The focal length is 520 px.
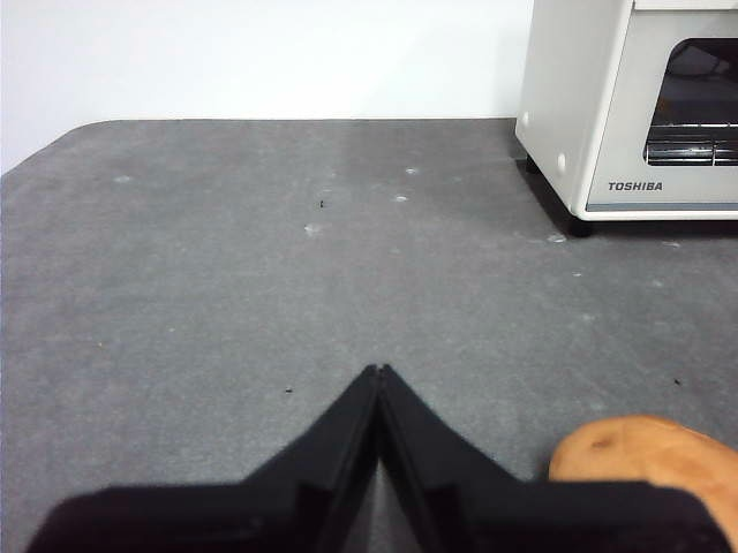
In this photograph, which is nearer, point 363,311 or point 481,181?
point 363,311

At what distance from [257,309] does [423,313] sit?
0.11m

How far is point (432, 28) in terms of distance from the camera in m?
0.68

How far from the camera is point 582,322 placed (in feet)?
1.13

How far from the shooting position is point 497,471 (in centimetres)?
8.2

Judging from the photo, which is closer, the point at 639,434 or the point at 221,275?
the point at 639,434

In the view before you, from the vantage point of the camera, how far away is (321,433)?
94mm

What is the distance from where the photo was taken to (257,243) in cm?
43.2

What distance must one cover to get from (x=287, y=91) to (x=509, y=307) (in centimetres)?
49.7

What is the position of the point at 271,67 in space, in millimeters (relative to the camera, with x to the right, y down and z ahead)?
(-140, -278, 696)

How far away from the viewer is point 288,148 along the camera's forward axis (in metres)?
0.63

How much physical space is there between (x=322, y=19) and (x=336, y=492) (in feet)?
2.29

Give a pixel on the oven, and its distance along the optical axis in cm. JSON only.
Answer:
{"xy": [577, 104], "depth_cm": 40.4}

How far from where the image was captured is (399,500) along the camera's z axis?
0.10 m

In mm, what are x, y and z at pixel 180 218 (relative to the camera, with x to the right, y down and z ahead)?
(-175, -52, 467)

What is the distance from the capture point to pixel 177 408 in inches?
11.00

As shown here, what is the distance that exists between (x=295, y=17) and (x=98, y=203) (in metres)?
0.35

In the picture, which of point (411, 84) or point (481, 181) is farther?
point (411, 84)
